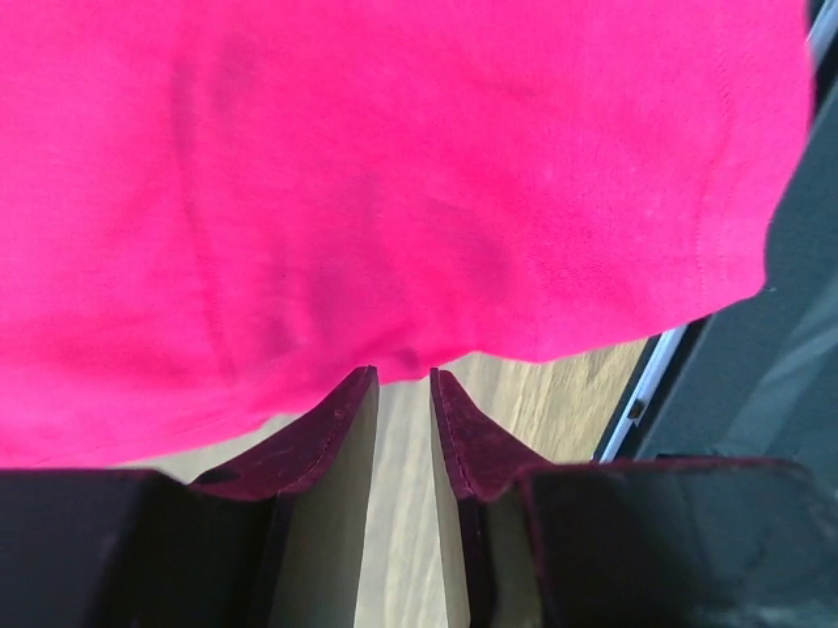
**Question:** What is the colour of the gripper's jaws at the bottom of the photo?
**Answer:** Mostly black or dark grey

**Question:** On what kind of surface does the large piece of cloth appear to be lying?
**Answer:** The cloth appears to be lying on a surface with a wood-grain pattern.

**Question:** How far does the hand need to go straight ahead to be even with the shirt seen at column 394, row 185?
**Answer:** 0.039 metres.

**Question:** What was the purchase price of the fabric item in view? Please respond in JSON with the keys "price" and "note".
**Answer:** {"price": null, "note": "The price cannot be determined from the photo."}

